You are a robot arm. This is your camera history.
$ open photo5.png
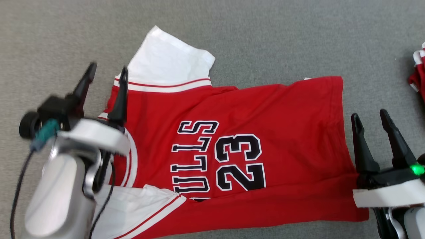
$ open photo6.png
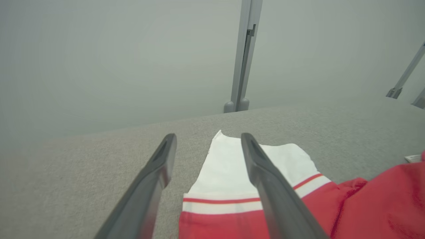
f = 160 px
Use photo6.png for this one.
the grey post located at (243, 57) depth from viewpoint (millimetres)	582
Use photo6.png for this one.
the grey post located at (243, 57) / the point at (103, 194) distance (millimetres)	570
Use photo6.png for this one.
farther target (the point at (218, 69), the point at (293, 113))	point at (218, 69)
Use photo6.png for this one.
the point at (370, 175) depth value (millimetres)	207
